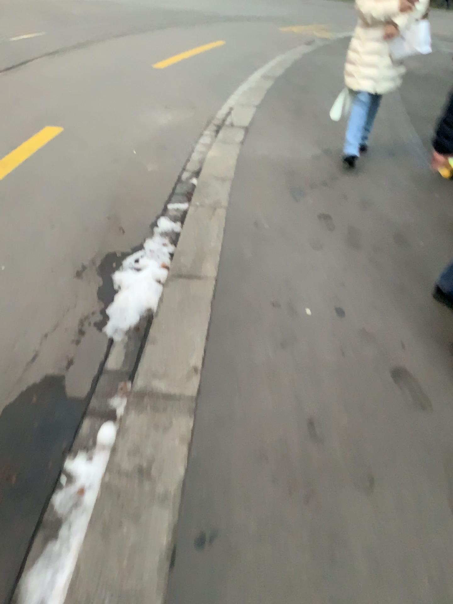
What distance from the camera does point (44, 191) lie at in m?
3.33

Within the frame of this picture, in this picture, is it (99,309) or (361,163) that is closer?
(99,309)

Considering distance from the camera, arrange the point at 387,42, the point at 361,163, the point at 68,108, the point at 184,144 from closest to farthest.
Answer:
the point at 387,42 → the point at 361,163 → the point at 184,144 → the point at 68,108

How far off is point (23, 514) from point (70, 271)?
135 cm

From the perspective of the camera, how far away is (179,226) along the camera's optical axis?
2990 millimetres

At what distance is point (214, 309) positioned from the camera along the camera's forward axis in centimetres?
221

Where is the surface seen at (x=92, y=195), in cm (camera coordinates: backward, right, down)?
(-333, -89, -67)

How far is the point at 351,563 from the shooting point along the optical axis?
130 cm

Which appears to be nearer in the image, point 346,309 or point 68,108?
point 346,309

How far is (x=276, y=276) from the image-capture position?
2447 millimetres

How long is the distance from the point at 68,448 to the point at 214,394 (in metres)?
0.52

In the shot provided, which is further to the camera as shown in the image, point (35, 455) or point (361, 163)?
point (361, 163)

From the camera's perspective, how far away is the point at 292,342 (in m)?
2.04

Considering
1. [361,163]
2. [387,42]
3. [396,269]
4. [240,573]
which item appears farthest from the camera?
[361,163]

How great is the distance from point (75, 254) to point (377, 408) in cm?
175

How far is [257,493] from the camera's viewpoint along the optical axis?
145 cm

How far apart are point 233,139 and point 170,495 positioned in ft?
11.9

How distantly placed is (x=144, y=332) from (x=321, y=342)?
0.77m

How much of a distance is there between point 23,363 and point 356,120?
2.95 meters

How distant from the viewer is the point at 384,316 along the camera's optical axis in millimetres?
2221

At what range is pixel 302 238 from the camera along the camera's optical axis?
280cm

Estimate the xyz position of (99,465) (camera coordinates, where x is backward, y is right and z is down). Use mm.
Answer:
(-1609, -409, 547)

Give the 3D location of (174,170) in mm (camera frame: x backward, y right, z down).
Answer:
(-3836, -393, -968)
